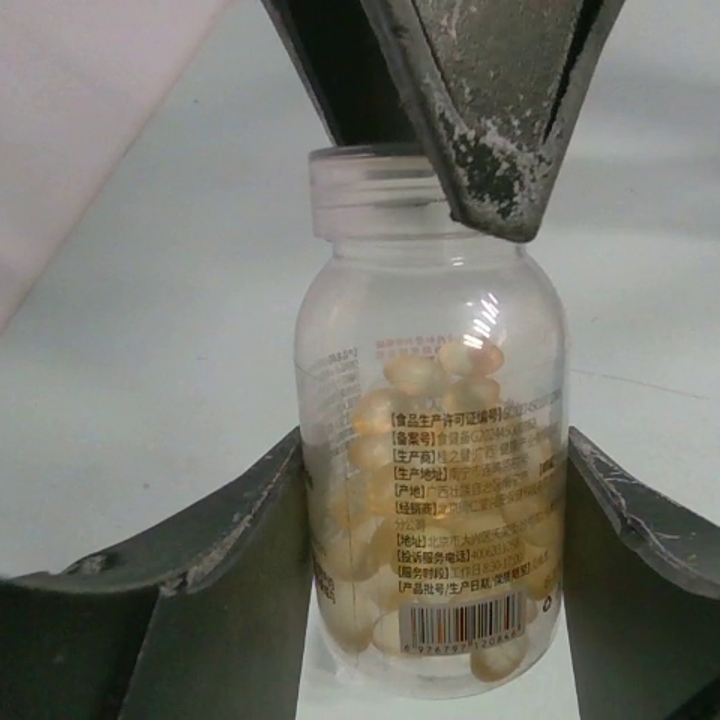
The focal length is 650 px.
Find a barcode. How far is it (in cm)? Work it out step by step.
Pixel: (440, 629)
Endpoints: (401, 633), (524, 618)
Size in the image = sqrt((524 - 401)**2 + (633 - 618)**2) = 124 px
True size ~ 2.2 cm
Depth = focal length * true size / size in the image = 650 * 2.2 / 124 = 11.5 cm
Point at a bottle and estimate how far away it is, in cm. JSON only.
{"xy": [431, 321], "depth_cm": 10.1}
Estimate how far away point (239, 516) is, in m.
0.093
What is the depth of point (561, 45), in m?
0.095
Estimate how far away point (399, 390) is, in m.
0.101
